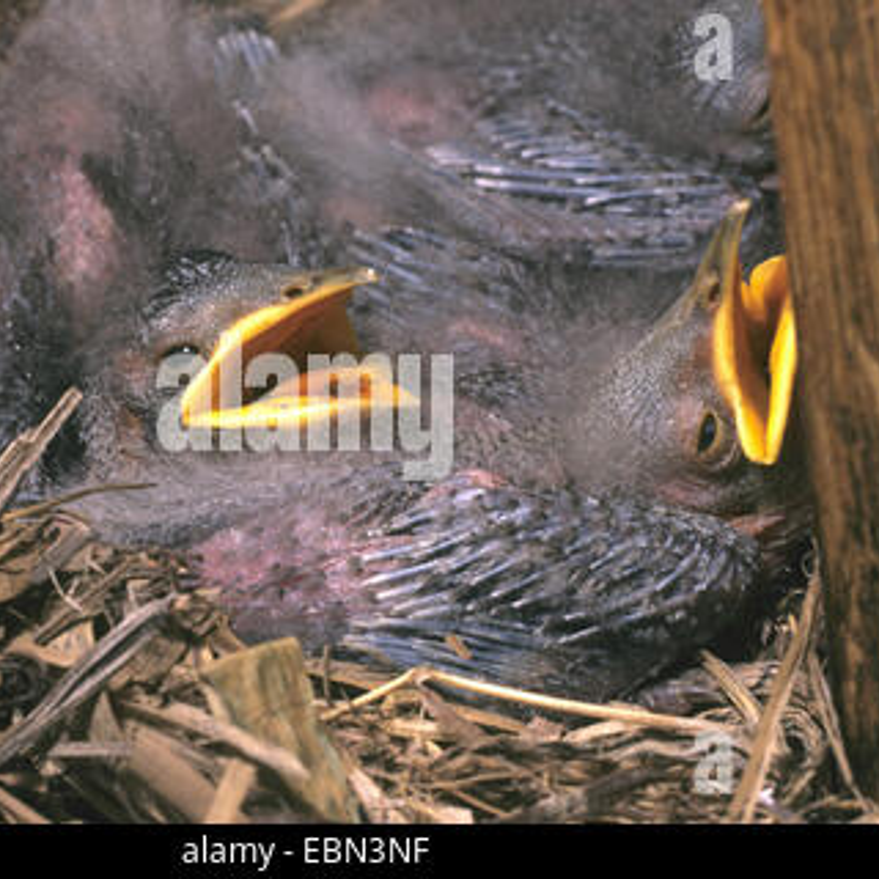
Which is nearer in depth, the twig at pixel (531, 701) or the surface at (479, 210)? -> the twig at pixel (531, 701)
Which is nearer in depth, the piece of bark at pixel (284, 718) or the surface at (545, 223)? -> the piece of bark at pixel (284, 718)
Which is nearer in depth, the surface at (751, 103) or the surface at (863, 523)? -> the surface at (863, 523)
